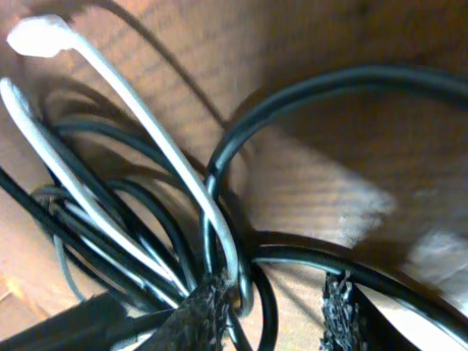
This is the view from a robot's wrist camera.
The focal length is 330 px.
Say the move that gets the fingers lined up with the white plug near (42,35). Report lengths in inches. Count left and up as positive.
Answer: +2.4, +2.8
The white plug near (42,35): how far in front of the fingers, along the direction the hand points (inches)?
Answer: 1.0
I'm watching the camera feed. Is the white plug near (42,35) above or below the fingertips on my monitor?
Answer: above
